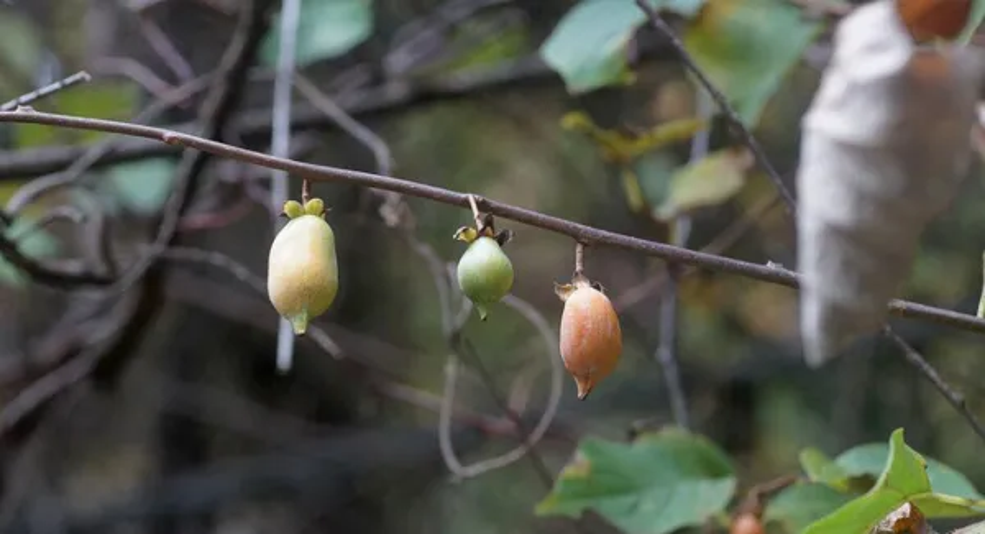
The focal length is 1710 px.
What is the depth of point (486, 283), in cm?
36.9
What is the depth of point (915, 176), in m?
0.32
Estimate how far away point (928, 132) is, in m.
0.32
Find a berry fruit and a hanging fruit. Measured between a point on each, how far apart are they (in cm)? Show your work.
Berry fruit: pixel (302, 265), depth: about 36.7 cm
Hanging fruit: pixel (588, 332), depth: about 38.0 cm
Gap in the image plane: about 6.4 cm
Depth gap = 38.0 - 36.7 = 1.3 cm
Straight-line distance = sqrt(gap in the image plane^2 + depth gap^2) = sqrt(6.4^2 + 1.3^2) = 6.5 cm
